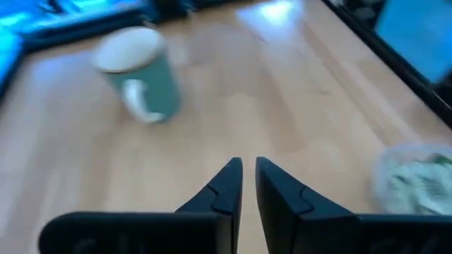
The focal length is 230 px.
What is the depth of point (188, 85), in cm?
41.2
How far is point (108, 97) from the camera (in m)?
0.43
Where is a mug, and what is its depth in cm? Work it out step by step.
Position in the image: (131, 56)
Edges: (118, 92), (167, 54)
Apparent span = √((167 − 118)² + (92 − 54)²) = 62 px
True span ≈ 8.2 cm
Depth = focal length × true span / apparent span = 230 × 8.2 / 62 = 30.4 cm
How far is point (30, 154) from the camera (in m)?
0.38
